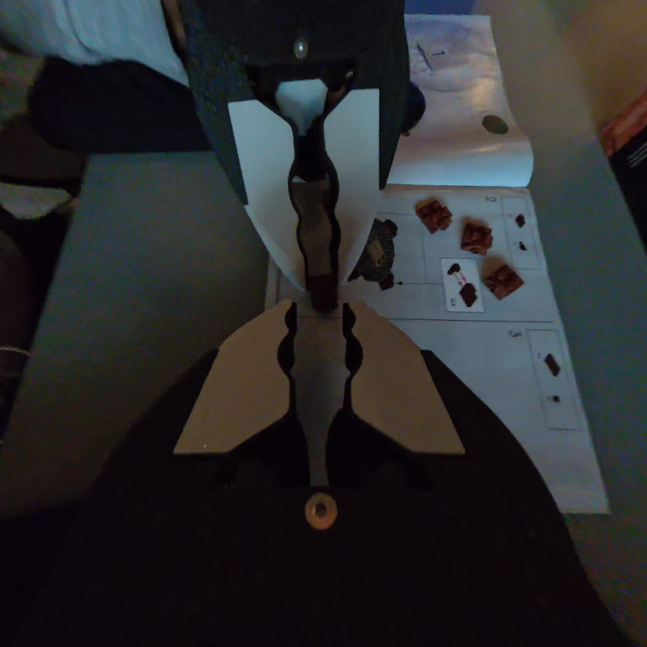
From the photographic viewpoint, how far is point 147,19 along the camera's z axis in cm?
16.4

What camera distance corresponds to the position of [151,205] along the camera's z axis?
18.5cm

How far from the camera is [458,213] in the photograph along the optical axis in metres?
0.184

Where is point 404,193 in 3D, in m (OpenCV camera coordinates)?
(0.056, -0.090, 0.188)

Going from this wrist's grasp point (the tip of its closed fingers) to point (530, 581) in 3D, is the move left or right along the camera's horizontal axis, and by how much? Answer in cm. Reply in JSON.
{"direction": "right", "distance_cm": 3.3}

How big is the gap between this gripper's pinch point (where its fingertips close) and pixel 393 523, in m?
0.107

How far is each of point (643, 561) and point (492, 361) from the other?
0.349 feet

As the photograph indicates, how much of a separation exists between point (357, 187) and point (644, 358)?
0.189 m

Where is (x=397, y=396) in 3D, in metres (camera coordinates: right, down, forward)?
(0.021, 0.021, 0.077)

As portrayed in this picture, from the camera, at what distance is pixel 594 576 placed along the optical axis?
0.124 m

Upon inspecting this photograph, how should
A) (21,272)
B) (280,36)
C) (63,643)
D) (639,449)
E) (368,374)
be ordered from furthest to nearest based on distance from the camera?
(21,272), (639,449), (280,36), (368,374), (63,643)

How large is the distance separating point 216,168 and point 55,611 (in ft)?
0.727

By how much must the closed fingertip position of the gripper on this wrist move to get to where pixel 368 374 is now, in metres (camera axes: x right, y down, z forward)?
(0.015, 0.026, -0.059)

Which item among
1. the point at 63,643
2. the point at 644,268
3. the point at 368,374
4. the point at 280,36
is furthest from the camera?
the point at 644,268

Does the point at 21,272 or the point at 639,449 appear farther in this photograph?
the point at 21,272

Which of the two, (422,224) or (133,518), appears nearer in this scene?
(133,518)

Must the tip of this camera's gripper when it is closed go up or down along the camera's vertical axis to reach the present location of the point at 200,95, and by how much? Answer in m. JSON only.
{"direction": "up", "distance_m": 0.084}

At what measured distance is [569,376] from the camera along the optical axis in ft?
0.498

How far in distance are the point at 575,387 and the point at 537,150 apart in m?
0.173

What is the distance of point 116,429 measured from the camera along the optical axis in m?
0.143

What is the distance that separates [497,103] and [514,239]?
12.5 centimetres

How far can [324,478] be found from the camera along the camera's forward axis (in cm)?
13.6

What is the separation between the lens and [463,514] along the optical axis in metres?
0.049

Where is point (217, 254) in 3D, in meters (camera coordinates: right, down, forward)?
(-0.068, -0.044, 0.175)

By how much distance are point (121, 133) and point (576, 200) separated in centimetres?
31.8

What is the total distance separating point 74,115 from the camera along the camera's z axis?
7.33 inches
